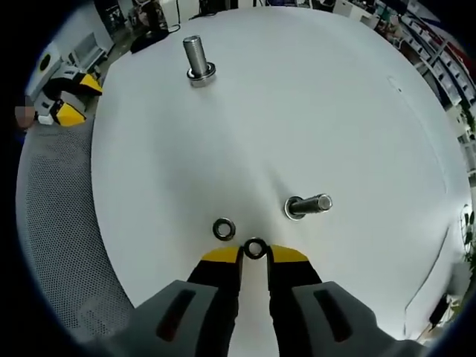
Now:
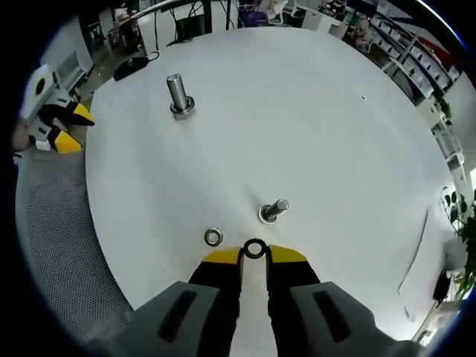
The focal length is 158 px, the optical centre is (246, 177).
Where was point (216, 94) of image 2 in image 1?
[242, 63]
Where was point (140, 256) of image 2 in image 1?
[137, 242]
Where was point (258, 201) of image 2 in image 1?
[285, 191]
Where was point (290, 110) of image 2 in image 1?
[326, 88]
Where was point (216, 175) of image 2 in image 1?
[235, 153]
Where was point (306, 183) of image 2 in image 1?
[342, 174]
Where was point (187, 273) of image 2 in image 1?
[189, 269]
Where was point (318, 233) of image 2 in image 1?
[348, 237]
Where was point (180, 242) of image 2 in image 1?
[183, 231]
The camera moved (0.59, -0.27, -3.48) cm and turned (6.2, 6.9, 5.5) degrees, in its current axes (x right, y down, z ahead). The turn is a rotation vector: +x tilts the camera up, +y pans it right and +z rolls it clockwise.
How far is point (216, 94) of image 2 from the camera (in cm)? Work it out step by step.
Match in image 1: (242, 63)
Lens distortion: too large to triangulate
Depth ≈ 22.7 cm
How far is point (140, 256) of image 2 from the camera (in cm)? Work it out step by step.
Match in image 1: (137, 242)
Lens distortion: too large to triangulate
Depth ≈ 13.7 cm
